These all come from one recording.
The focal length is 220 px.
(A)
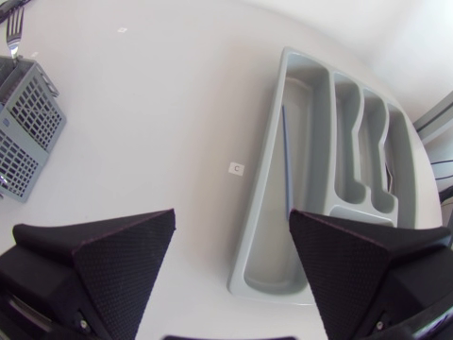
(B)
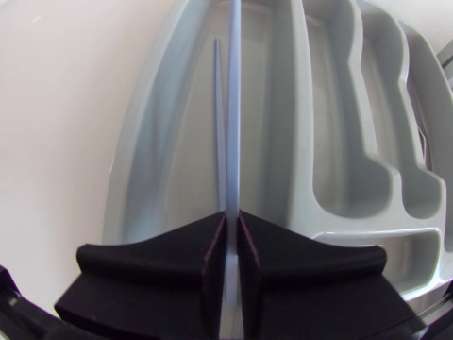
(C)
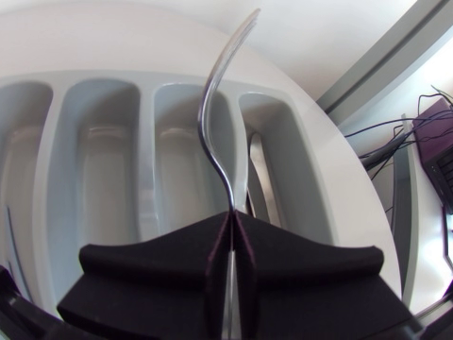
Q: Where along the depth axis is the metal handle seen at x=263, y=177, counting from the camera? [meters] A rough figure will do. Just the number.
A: 0.20
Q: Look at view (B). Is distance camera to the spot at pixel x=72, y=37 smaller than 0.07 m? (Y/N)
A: N
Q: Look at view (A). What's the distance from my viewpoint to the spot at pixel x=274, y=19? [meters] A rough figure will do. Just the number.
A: 0.44
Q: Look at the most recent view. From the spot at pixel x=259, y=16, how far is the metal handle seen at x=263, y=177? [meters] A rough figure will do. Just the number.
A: 0.37
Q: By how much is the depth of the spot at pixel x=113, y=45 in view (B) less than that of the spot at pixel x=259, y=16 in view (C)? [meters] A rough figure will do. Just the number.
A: 0.20
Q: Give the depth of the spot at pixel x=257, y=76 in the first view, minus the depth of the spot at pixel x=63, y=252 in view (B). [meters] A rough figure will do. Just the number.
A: 0.22
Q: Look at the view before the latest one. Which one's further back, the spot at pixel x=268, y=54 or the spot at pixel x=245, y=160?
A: spot at pixel x=268, y=54
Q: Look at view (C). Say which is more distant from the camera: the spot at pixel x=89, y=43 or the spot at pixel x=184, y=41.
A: spot at pixel x=184, y=41
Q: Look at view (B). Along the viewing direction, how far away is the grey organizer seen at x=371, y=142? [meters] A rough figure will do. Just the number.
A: 0.13
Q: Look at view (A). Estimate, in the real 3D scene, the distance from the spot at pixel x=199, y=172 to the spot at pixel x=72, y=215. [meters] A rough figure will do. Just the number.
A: 0.17
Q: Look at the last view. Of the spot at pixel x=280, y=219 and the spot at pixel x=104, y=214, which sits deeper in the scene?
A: spot at pixel x=280, y=219
